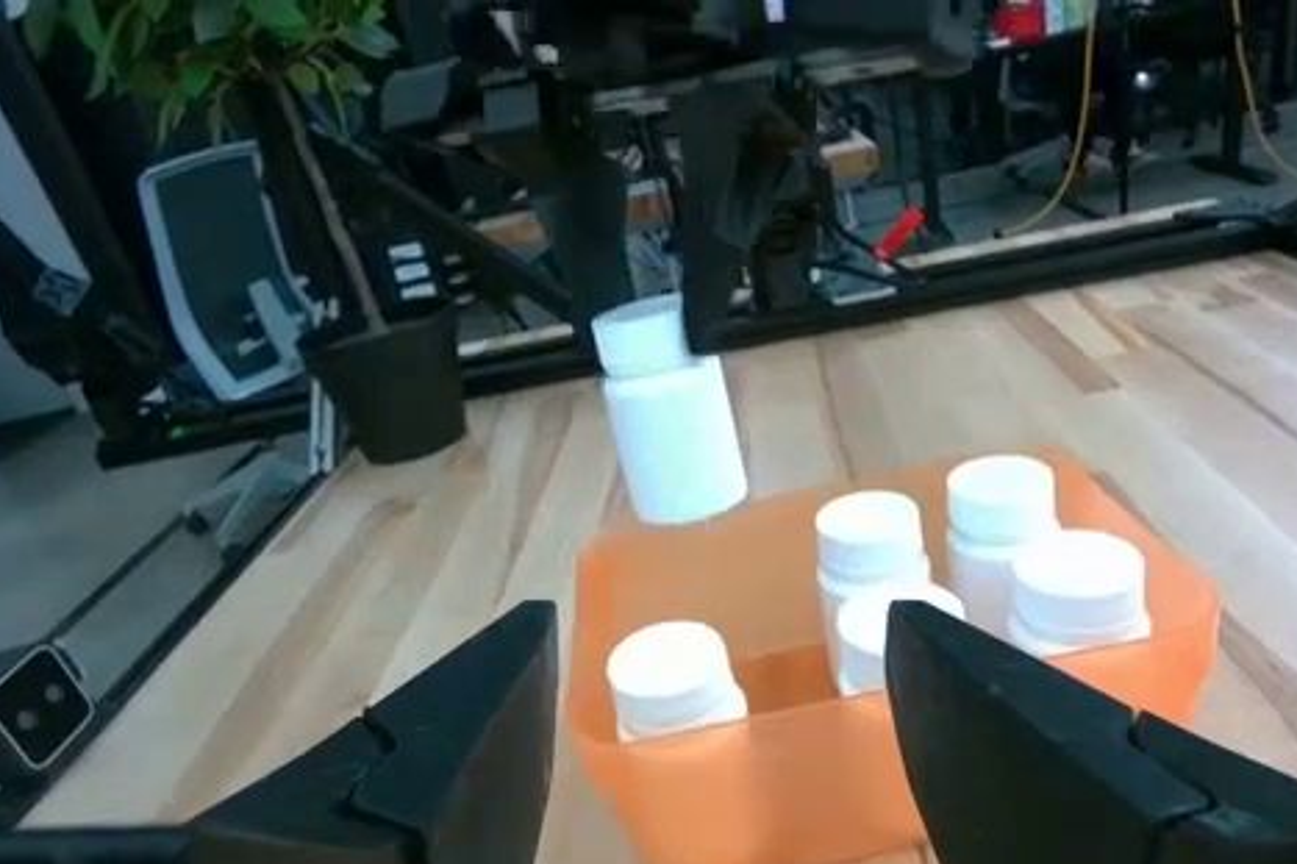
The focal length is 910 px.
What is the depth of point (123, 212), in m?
0.773
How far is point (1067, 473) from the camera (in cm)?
32.1
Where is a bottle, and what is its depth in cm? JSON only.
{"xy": [1084, 568], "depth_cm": 25.8}
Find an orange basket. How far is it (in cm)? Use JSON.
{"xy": [756, 795], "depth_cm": 25.3}
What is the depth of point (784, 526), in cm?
35.4
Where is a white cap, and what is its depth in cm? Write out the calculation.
Pixel: (1003, 484)
Opposite edges: (948, 500), (1053, 500)
Size in pixels = 1053 - 948 = 105 px
Real size ≈ 3.1 cm
Depth = focal length * real size / size in pixels = 910 * 3.1 / 105 = 26.9 cm
